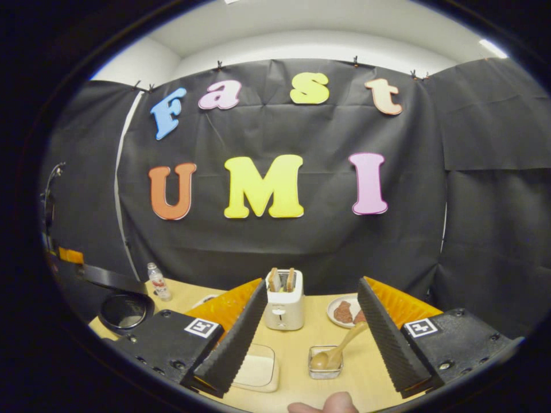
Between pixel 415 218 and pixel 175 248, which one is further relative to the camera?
pixel 175 248

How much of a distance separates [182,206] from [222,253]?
334mm

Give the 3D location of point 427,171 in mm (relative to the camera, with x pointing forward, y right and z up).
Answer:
(696, 763, 217)

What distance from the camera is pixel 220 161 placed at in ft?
2.76

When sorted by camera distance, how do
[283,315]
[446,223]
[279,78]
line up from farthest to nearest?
[279,78] → [446,223] → [283,315]

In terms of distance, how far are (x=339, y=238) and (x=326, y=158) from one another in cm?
42.0

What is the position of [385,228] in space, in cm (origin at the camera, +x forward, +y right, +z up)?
(74.7, 50.7, -11.5)

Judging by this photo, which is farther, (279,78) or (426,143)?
(279,78)

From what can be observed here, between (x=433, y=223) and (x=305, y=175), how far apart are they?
0.73 metres

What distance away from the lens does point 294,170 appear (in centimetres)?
81.9

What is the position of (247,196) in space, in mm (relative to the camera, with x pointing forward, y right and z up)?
(842, -129, 52)

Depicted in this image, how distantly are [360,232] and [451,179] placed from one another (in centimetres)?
61.8

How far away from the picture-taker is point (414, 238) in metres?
0.72

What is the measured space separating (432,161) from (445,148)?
149 mm

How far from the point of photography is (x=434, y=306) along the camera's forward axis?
2.044 feet

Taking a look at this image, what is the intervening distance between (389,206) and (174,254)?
1125 millimetres

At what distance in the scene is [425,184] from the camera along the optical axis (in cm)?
70.3

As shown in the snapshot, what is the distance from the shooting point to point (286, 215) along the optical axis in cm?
81.6

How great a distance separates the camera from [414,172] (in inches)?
28.29

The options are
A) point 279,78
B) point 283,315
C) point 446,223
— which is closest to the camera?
point 283,315

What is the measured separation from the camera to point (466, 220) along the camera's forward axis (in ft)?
1.73

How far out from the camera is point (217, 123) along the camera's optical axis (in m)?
0.84

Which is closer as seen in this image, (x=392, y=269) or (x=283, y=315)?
(x=283, y=315)
